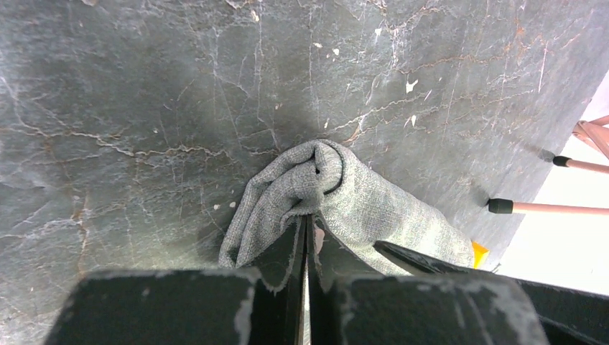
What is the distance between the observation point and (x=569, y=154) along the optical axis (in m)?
0.603

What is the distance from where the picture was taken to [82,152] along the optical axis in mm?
87

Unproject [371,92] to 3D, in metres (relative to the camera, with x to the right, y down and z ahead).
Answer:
(0.031, -0.041, 0.156)

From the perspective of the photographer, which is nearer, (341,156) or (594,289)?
(341,156)

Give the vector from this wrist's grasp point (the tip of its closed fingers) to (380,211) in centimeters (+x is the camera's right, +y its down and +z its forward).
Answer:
(4.3, 0.3, 2.8)

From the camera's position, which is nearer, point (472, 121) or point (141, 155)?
point (141, 155)

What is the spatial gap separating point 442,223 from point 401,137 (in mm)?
79

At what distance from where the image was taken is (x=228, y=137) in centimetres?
11.5

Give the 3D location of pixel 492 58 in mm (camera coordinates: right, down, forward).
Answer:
(135, -85, 227)

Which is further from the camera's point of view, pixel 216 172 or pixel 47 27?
pixel 216 172

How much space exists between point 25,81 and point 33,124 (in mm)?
11

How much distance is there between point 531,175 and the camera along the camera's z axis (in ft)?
1.665

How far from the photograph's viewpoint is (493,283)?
3.2 centimetres

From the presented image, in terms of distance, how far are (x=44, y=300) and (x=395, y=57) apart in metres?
0.172

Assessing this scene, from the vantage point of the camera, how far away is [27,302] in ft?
0.313

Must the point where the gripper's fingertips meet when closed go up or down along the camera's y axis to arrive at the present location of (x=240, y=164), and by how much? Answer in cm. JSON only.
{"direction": "up", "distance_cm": 2.2}

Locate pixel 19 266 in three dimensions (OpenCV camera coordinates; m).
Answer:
(-0.084, 0.027, 0.090)

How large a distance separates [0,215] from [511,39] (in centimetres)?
30.3

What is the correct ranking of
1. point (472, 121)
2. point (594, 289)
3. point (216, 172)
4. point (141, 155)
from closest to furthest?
1. point (141, 155)
2. point (216, 172)
3. point (472, 121)
4. point (594, 289)

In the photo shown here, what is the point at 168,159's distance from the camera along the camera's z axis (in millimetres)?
104

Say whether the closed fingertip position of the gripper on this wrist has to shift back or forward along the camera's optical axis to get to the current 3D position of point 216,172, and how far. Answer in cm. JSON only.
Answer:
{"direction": "back", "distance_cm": 3.1}

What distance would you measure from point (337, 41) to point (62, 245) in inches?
4.79

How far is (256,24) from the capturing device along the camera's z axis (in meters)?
0.103

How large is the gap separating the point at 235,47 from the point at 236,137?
3.2cm

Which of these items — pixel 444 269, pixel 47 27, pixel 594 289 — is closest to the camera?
pixel 47 27

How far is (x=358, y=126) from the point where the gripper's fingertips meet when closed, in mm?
53

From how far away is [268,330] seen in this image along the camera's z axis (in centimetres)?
4.4
